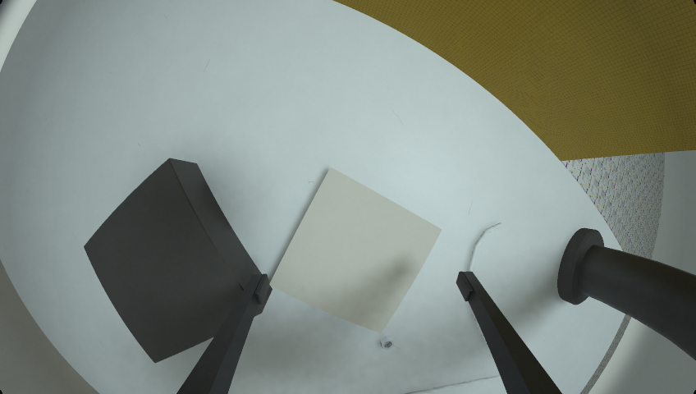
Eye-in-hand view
Distance of the tile at (354, 253) relative to the box at (171, 261)? About 4.6 in.
Quick one: depth of the box at (171, 261)? About 4.6 in.
What's the range from the camera to the tile at (354, 253)? About 6.3 in.
Depth to the point at (306, 11), please. About 6.1 in.
